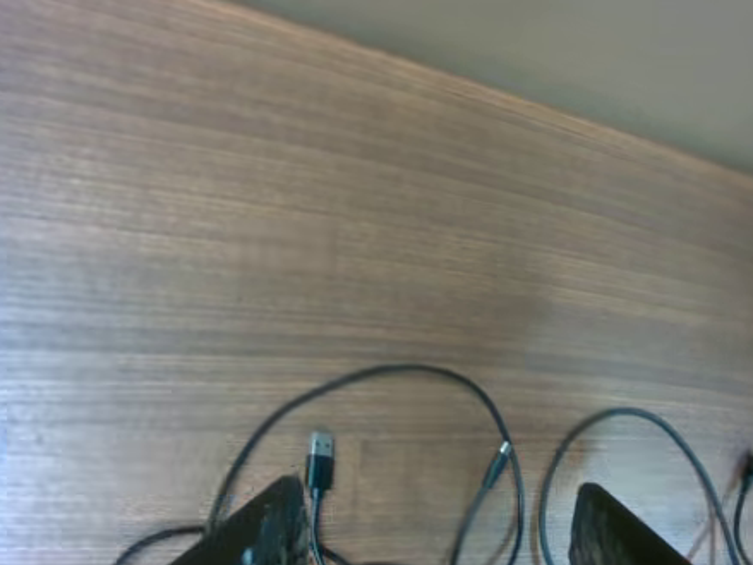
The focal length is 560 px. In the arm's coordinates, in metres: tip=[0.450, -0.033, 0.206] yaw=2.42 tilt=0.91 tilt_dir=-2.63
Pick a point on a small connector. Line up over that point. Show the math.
Small connector: at (321, 445)
Spot straight below the gripper: (275, 522)
Gap right in the image ≈ 0.020 m
Gap up in the image ≈ 0.040 m
Image right, in the arm's axes = (cos(yaw), sin(yaw)) = (cos(2.42), sin(2.42)) = (-0.751, 0.661)
Image up, in the arm's axes = (-sin(yaw), cos(yaw)) = (-0.661, -0.751)
Move = gap right × image right + gap up × image up = 0.020 × (-0.751, 0.661) + 0.040 × (-0.661, -0.751) = (-0.041, -0.017) m
New position = tip + move = (0.450, -0.033) + (-0.041, -0.017) = (0.409, -0.050) m
Length of the move = √((-0.041)² + (-0.017)²) = 0.044 m
Lined up before moving (within 0.02 m)? 0.044 ≥ 0.02, so no
